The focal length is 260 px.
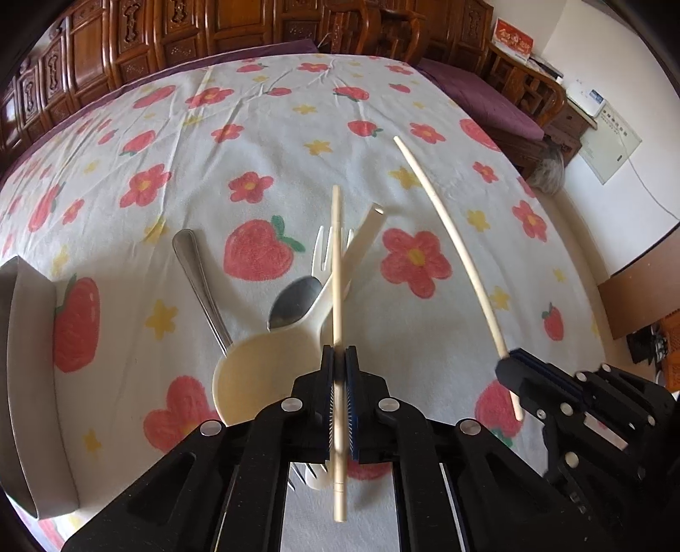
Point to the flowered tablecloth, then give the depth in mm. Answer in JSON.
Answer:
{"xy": [255, 140], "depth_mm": 211}

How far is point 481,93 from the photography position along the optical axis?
61.7cm

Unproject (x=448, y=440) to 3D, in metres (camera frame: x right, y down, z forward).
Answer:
(0.035, 0.049, 0.069)

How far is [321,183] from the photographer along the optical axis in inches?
7.71

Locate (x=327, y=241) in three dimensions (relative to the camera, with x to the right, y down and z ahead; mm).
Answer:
(-8, -32, 173)

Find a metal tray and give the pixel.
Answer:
(26, 340)

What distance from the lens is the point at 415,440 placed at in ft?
0.208

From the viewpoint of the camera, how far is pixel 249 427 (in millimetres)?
74

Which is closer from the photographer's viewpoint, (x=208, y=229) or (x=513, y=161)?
(x=208, y=229)

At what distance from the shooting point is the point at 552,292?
18.8cm

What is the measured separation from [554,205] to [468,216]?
157.1cm

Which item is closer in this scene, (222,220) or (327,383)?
(327,383)

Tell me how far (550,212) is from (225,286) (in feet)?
5.352

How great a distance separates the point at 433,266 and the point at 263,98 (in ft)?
0.924

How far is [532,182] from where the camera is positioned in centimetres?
107.1

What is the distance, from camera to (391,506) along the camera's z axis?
11.0cm

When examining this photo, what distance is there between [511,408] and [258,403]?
167 millimetres

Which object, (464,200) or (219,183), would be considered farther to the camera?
(464,200)

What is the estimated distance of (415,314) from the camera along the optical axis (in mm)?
161
